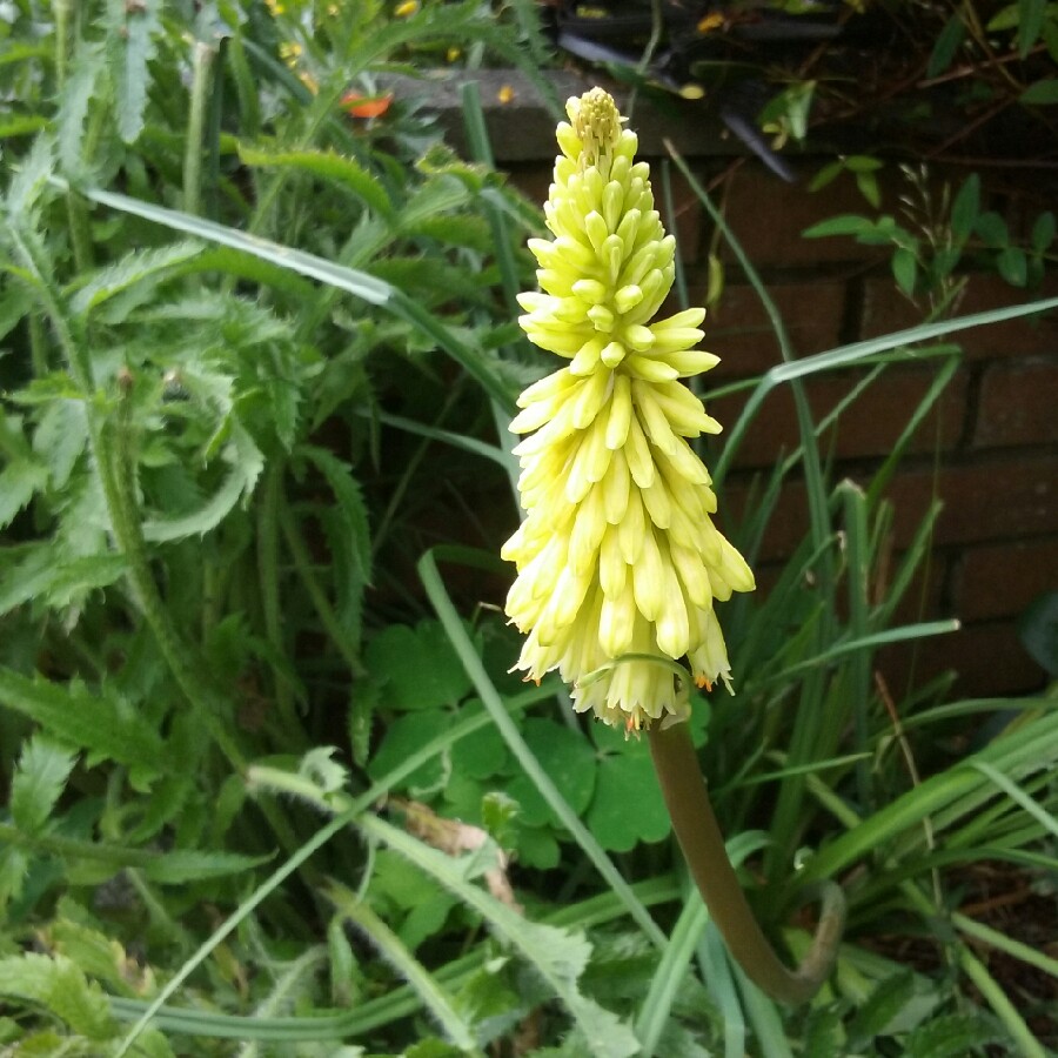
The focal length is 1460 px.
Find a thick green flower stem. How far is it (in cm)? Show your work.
Position in the image: (727, 883)
Edge pixels: (649, 730), (811, 996)
Apparent size = sqrt((811 - 649)**2 + (996 - 730)**2) = 311 px
Physical size ~ 9.0 cm
Distance = focal length * physical size / apparent size = 1460 * 9.0 / 311 = 42.3 cm
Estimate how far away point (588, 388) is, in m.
0.379
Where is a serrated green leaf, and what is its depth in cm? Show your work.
Position in the image: (326, 172)
Edge pixels: (240, 144), (392, 203)
Apparent size = sqrt((392 - 240)**2 + (203 - 144)**2) = 163 px
Physical size ~ 5.7 cm
Distance = focal length * physical size / apparent size = 1460 * 5.7 / 163 = 51.1 cm
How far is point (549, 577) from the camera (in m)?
0.391
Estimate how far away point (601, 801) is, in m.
0.581
